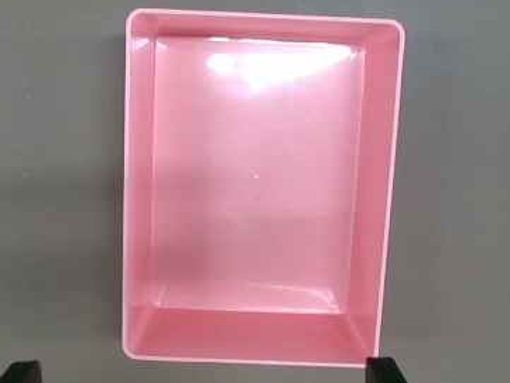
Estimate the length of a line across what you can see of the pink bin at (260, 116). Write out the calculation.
Real span ≈ 24.6 cm
Opposite edges: (125, 183), (390, 195)
Span in pixels = √((390 - 125)² + (195 - 183)²) = 265 px
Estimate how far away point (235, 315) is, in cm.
60.2
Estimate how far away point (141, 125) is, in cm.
52.9
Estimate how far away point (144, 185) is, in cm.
55.6
